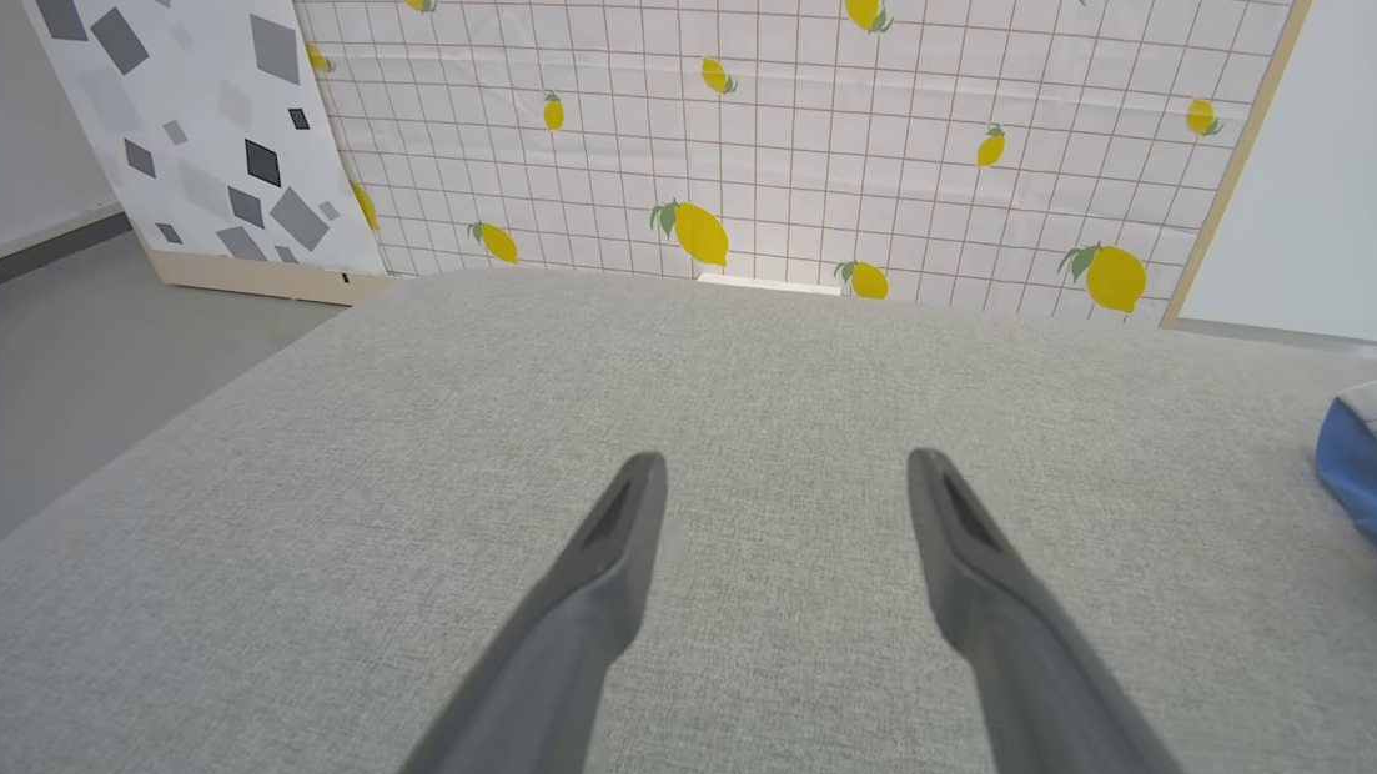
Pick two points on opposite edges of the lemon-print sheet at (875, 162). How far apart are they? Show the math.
Actual size ≈ 124.5 cm
Opposite edges: (343, 162), (1227, 162)
Size in pixels = 1227 − 343 = 884 px
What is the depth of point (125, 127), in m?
0.975
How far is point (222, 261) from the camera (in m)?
1.123
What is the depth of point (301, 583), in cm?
21.3
